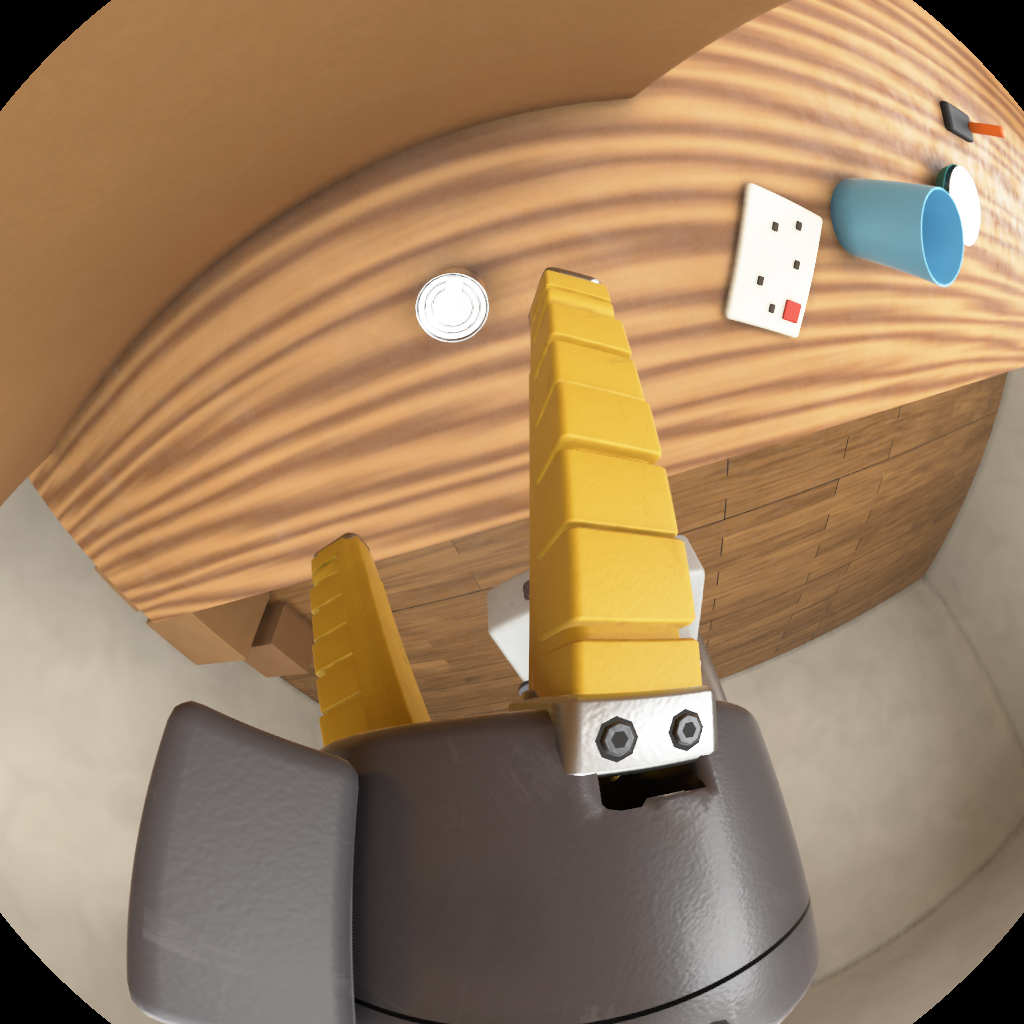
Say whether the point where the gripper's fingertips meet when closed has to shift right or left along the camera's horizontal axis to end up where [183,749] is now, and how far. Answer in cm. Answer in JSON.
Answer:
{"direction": "left", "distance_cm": 2.8}

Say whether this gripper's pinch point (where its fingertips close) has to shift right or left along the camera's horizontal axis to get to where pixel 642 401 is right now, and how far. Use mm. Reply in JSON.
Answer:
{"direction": "right", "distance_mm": 24}

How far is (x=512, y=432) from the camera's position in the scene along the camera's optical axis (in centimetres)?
48.1

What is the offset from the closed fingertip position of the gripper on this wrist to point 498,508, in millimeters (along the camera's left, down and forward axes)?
(18, 1, 415)

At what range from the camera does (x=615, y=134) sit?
25.8cm

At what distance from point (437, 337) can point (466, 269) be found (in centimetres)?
9.0

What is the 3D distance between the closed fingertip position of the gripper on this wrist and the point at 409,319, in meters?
0.333

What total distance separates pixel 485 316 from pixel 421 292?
2.26 inches

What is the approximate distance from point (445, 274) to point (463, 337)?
0.058 m

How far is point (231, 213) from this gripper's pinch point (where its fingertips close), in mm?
341

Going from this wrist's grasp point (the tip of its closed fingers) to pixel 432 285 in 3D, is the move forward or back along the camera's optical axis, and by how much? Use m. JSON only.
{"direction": "forward", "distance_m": 0.139}

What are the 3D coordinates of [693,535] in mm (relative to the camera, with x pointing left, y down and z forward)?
(-850, 110, 1701)

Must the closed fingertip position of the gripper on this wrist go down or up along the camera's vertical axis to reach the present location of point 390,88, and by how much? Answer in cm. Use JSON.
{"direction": "up", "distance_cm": 25.0}

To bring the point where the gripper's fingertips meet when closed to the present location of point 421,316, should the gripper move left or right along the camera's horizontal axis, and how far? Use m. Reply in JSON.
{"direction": "left", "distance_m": 0.075}

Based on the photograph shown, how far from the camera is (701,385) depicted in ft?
1.480

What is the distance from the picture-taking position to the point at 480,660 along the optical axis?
2.243 meters

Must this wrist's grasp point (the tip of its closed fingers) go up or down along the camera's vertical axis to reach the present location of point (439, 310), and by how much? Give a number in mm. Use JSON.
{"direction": "up", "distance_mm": 163}

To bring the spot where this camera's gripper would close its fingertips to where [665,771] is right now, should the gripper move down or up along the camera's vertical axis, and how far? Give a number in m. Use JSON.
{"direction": "down", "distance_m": 0.039}

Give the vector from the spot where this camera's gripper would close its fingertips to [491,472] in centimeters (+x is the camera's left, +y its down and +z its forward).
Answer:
(2.6, -4.6, 37.6)

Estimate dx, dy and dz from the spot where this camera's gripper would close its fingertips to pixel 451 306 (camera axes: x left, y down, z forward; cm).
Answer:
(4.9, -16.6, 15.3)
